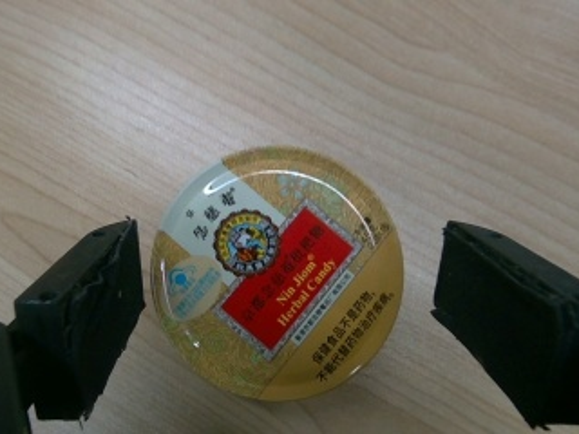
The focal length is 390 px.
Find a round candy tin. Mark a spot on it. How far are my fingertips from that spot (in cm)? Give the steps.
Where the fingertips would meet: at (285, 239), depth: about 11.2 cm
Round candy tin: at (277, 275), depth: about 10.5 cm
Forward = object depth - fingertip depth = 10.5 - 11.2 = -0.7 cm
Right of the fingertips: about -0.3 cm
Down from the fingertips: about 0.9 cm
Total distance = sqrt(forward^2 + right^2 + down^2) = sqrt((-0.7)^2 + (-0.3)^2 + 0.9^2) = 1.2 cm
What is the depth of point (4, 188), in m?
0.131
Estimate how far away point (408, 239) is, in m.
0.136
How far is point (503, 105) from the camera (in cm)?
14.3
